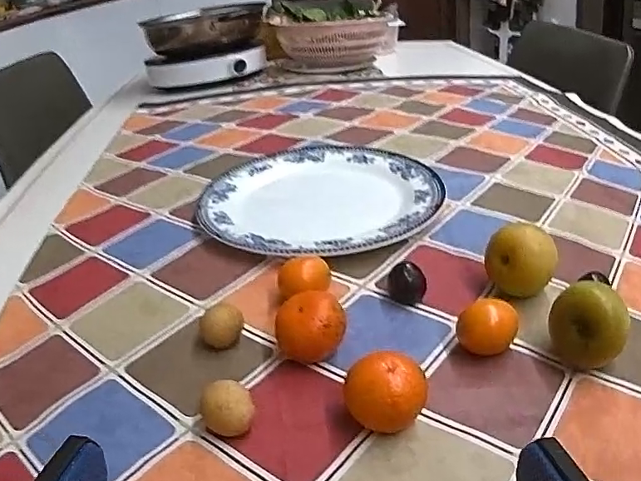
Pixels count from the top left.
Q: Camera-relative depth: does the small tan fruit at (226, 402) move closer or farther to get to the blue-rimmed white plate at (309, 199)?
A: farther
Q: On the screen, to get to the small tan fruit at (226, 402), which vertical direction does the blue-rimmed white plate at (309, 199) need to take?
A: down
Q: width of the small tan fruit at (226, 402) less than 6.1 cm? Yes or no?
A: yes
